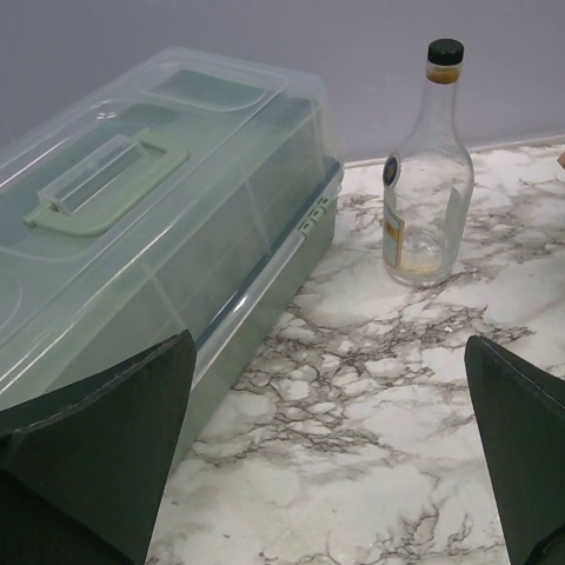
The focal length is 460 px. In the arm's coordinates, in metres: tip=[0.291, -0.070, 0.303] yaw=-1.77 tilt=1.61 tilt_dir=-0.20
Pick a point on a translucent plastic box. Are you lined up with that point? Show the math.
Translucent plastic box: at (159, 212)
Spot straight below the gripper: (352, 555)
Gap right in the image ≈ -0.126 m
Gap up in the image ≈ 0.163 m
Image right, in the arm's axes = (cos(yaw), sin(yaw)) = (cos(-1.77), sin(-1.77)) = (-0.198, -0.980)
Image up, in the arm's axes = (-sin(yaw), cos(yaw)) = (0.980, -0.198)
Move = gap right * image right + gap up * image up = -0.126 * (-0.198, -0.980) + 0.163 * (0.980, -0.198) = (0.185, 0.091) m
Target = tip + move = (0.291, -0.070) + (0.185, 0.091) = (0.476, 0.021) m
Length of the move = sqrt(0.185^2 + 0.091^2) = 0.206 m
Lined up (within 0.02 m)? 0.206 >= 0.02, so no
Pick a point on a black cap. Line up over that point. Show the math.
Black cap: at (446, 52)
Spot straight below the gripper: (352, 555)
Gap right in the image ≈ 0.083 m
Gap up in the image ≈ 0.292 m
Image right, in the arm's axes = (cos(yaw), sin(yaw)) = (cos(-1.77), sin(-1.77)) = (-0.198, -0.980)
Image up, in the arm's axes = (-sin(yaw), cos(yaw)) = (0.980, -0.198)
Move = gap right * image right + gap up * image up = 0.083 * (-0.198, -0.980) + 0.292 * (0.980, -0.198) = (0.270, -0.139) m
Target = tip + move = (0.291, -0.070) + (0.270, -0.139) = (0.561, -0.209) m
Length of the move = sqrt(0.270^2 + (-0.139)^2) = 0.304 m
Lined up already (within 0.02 m)? 0.304 >= 0.02, so no
